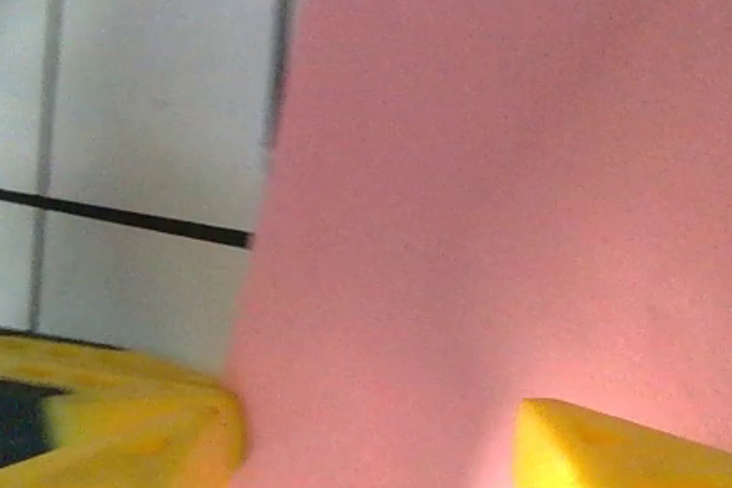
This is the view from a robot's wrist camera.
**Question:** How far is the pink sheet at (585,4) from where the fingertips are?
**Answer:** ~7.7 cm.

